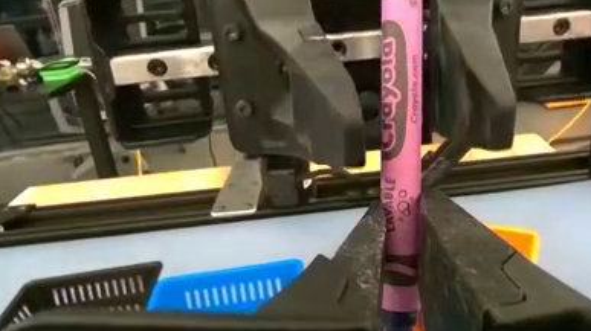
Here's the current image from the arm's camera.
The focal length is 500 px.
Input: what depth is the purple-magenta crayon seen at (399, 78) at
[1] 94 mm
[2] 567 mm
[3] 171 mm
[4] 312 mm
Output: [1] 94 mm
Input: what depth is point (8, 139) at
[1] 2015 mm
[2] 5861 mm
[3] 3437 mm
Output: [3] 3437 mm
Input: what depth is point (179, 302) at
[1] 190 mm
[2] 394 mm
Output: [2] 394 mm
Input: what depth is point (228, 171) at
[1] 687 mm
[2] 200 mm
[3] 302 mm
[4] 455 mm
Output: [1] 687 mm
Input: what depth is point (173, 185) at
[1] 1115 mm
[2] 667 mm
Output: [2] 667 mm
